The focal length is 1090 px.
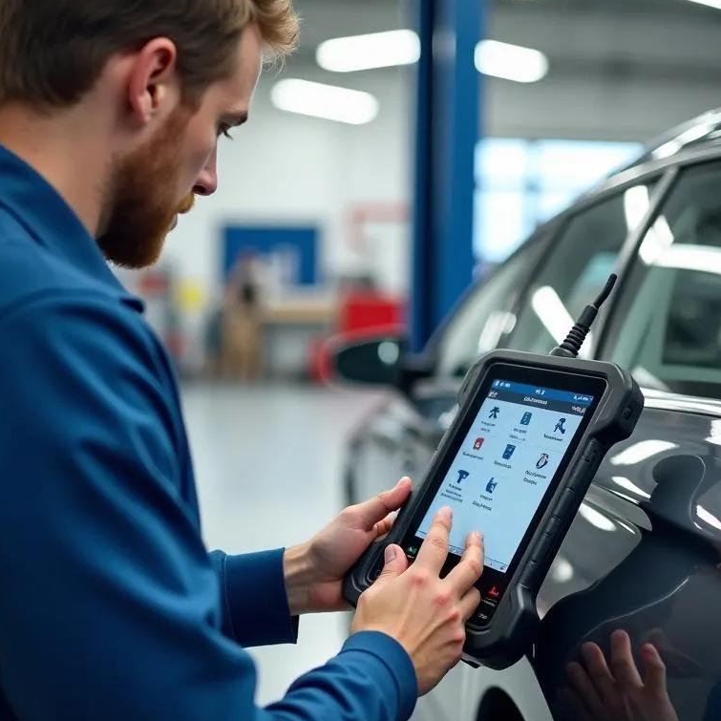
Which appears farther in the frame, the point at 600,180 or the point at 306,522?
the point at 306,522

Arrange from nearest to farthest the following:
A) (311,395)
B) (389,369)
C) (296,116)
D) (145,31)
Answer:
1. (145,31)
2. (389,369)
3. (311,395)
4. (296,116)

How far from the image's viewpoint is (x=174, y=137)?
3.33ft

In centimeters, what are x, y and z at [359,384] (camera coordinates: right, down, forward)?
(0, 7, 314)

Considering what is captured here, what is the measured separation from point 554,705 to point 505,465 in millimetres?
282

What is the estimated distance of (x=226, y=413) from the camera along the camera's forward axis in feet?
36.2

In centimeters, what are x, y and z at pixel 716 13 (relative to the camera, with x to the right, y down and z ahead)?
(489, -476, 1513)

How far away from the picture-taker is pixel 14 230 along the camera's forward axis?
0.89m

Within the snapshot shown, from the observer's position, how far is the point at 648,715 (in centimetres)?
107

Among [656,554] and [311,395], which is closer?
[656,554]

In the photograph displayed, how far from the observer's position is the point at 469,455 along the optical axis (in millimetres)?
1371

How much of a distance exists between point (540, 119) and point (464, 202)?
13.0 metres

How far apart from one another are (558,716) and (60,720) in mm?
657

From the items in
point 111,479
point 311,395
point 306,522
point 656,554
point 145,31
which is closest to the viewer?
point 111,479

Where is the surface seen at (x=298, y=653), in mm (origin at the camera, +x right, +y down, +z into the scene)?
(-214, 1012, 3737)

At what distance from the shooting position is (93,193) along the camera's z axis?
38.7 inches

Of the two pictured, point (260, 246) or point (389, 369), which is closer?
point (389, 369)

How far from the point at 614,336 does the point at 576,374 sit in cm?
60

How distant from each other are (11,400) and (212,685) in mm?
259

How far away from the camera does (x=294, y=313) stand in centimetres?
1560

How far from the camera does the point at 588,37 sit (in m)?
15.8

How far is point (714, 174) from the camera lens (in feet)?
5.64

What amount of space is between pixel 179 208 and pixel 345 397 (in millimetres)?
11917
